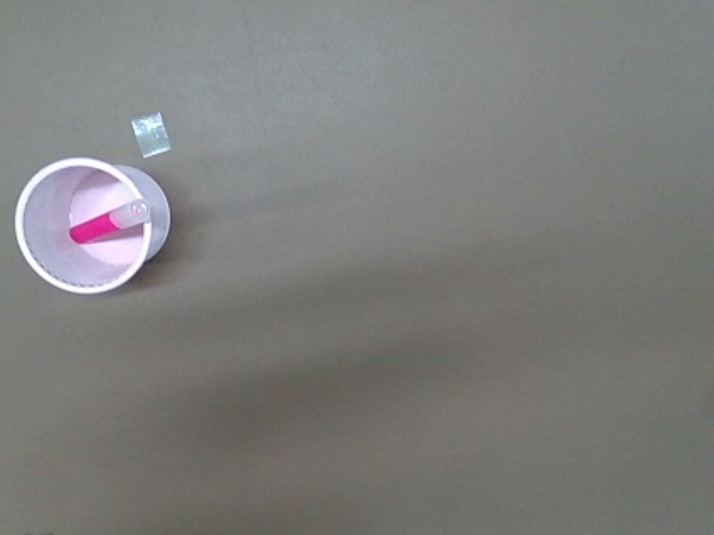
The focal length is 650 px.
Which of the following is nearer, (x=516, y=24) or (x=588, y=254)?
(x=516, y=24)

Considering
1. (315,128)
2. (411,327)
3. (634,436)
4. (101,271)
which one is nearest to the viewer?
(101,271)

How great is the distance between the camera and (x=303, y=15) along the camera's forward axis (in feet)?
1.67

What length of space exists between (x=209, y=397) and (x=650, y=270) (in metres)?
0.39

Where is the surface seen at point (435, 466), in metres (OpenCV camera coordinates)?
(0.069, 0.177, 0.578)

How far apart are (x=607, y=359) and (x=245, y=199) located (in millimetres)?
338

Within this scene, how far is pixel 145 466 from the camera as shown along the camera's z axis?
547 mm

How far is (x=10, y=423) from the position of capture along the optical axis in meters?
0.53

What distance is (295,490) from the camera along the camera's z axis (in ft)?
1.86

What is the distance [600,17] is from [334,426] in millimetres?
393

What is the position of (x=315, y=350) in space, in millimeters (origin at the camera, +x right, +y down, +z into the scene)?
(-36, 71, 550)

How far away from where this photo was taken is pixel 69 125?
50.0 centimetres

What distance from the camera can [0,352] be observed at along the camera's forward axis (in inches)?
20.41

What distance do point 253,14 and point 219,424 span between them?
13.21 inches

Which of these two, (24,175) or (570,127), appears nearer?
(24,175)

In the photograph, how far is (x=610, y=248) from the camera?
56.6 centimetres

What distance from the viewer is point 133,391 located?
53.7 centimetres

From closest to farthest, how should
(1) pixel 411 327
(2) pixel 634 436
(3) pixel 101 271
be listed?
1. (3) pixel 101 271
2. (1) pixel 411 327
3. (2) pixel 634 436

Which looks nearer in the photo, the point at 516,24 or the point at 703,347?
the point at 516,24

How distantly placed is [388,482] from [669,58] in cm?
41.8

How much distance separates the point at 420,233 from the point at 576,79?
6.73 inches

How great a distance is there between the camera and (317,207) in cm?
53.3

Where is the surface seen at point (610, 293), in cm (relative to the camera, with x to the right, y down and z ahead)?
(21.2, 2.3, 57.2)
